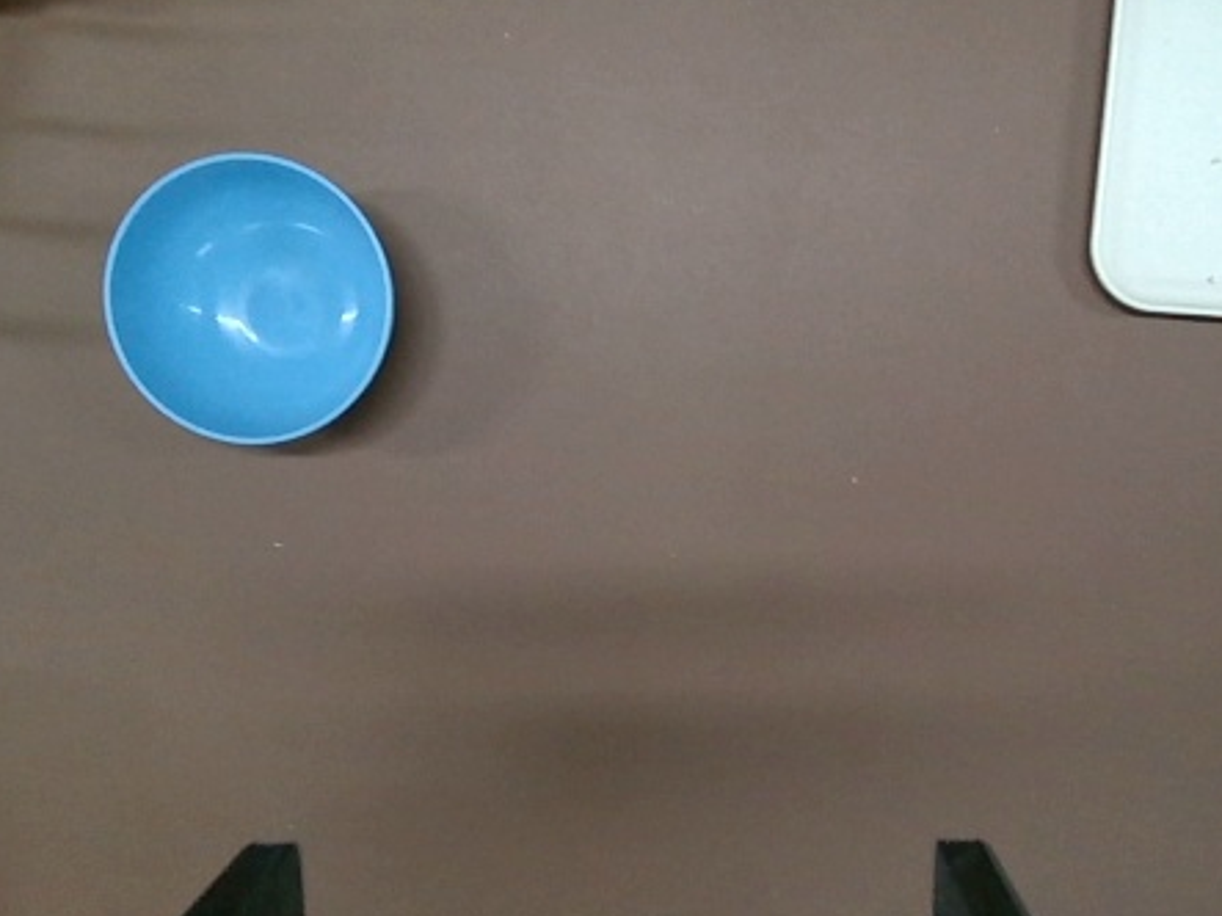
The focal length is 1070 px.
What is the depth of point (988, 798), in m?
0.57
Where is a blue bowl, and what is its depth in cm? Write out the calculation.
Pixel: (249, 280)
Endpoints: (249, 153), (249, 442)
Span in pixels = 442 − 153 = 289 px
True span ≈ 13.7 cm
Distance = focal length × true span / span in pixels = 1070 × 13.7 / 289 = 50.7 cm
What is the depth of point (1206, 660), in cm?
56.7
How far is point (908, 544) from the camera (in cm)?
56.0
